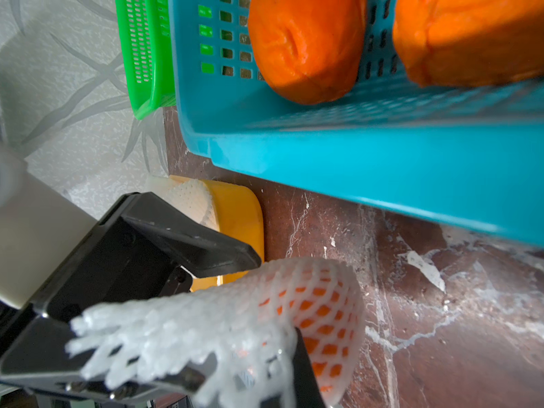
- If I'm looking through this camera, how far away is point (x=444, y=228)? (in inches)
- Its depth is about 5 inches.
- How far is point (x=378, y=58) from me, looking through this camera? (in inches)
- Point (x=378, y=58) sits about 6 inches away.
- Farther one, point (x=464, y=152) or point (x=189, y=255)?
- My answer is point (x=189, y=255).
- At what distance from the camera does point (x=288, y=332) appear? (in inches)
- Approximately 3 inches.
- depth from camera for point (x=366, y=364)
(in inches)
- Its depth is about 7 inches.
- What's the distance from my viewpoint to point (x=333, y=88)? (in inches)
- 6 inches from the camera.
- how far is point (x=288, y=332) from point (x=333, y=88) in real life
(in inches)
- Just about 5 inches.
